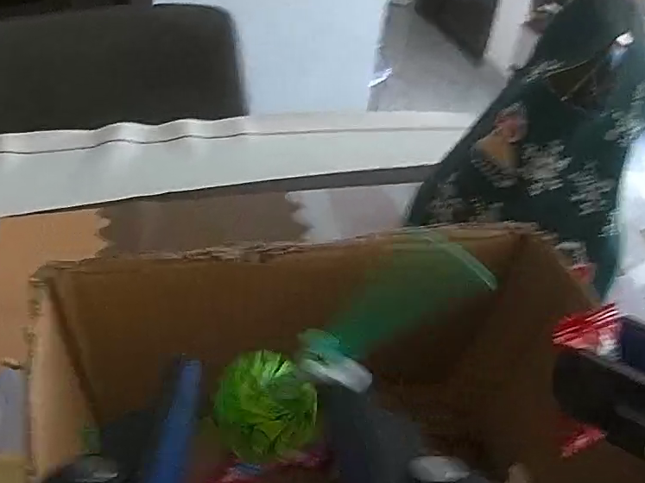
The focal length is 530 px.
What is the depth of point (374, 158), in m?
0.538
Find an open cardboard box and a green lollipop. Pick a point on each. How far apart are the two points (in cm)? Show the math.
Open cardboard box: at (268, 304), depth ≈ 22.5 cm
Green lollipop: at (266, 415), depth ≈ 10.5 cm
Gap in the image plane ≈ 0.8 cm
Depth gap = 22.5 - 10.5 = 12.0 cm
Straight-line distance = √(gap in the image plane² + depth gap²) = √(0.8² + 12.0²) = 12.0 cm
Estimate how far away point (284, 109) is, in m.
1.423
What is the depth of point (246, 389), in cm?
10.6
